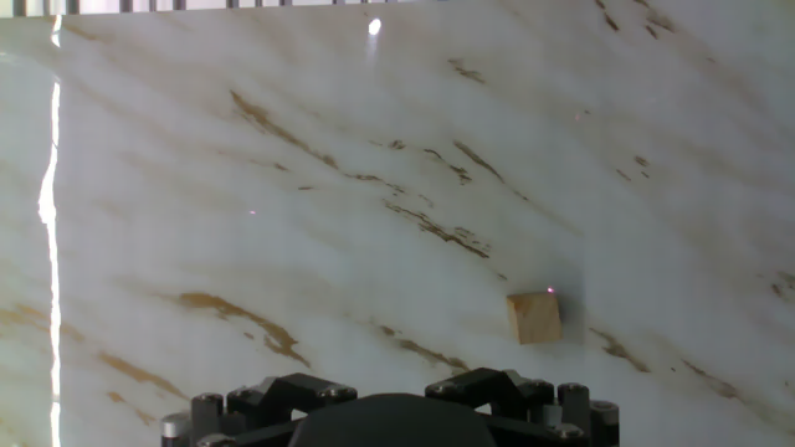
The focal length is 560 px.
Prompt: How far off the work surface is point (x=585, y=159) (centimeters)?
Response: Roughly 0.0 cm.

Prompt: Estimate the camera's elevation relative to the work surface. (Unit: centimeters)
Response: Roughly 42.1 cm.

